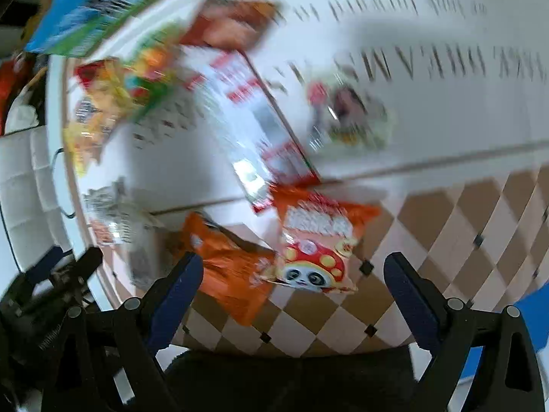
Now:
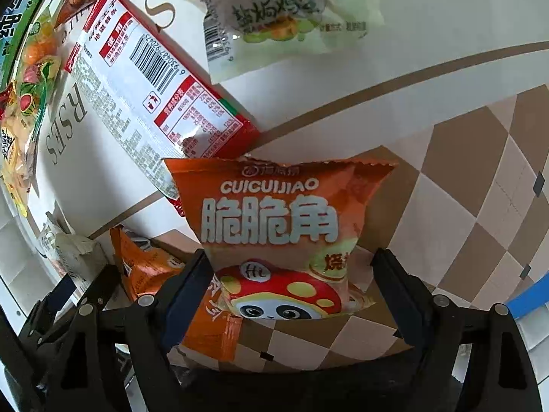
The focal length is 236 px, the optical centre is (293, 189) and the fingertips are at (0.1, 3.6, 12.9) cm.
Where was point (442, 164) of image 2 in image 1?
[410, 216]
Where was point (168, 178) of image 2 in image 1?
[260, 192]
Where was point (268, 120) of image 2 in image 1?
[326, 177]
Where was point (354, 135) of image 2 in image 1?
[365, 192]
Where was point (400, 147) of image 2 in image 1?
[387, 203]
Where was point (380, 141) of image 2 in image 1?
[378, 198]
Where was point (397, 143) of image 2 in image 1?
[386, 201]
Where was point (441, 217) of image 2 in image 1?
[405, 247]
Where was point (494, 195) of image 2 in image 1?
[441, 241]
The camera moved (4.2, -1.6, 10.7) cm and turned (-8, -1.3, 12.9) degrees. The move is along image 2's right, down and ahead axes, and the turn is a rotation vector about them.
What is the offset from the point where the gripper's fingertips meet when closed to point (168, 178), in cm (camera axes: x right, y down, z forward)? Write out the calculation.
Match in image 1: (260, 192)
Lens distortion: too large to triangulate
Depth by eye: about 12.5 cm
Right of the camera: about -7.4 cm
Down from the camera: about -0.6 cm
Offset = (right, down, depth) - fingertips = (-7.4, -0.6, 12.5) - (0.1, 3.6, 12.9) = (-7.5, -4.2, -0.4) cm
Would the fingertips close on that exact spot? no
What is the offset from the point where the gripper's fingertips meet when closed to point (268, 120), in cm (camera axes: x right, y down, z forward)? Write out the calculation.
Match in image 1: (326, 177)
Lens distortion: small
Corrected for the turn = (326, 177) rotated by (8, 1.3, -12.9) degrees = (325, 136)
Shift in x = 325 - 268 = 57 px
Pixels from centre = 325 - 293 = 32 px
Depth = (focal length * move right - pixels from centre * move ahead) / shift = (236 * 4.2 - 32 * 10.7) / 57 = (991.2 - 342.4) / 57 = 648.8 / 57 = 11.4 cm
Right of the camera = (x - centre x) * depth / focal length = (268 - 293) * 11.4 / 236 = -1.2 cm
Down from the camera = (y - centre y) * depth / focal length = (120 - 189) * 11.4 / 236 = -3.3 cm
Offset = (right, down, depth) - fingertips = (-1.2, -3.3, 11.4) - (0.1, 3.6, 12.9) = (-1.3, -6.9, -1.5) cm
Would the fingertips close on that exact spot? no
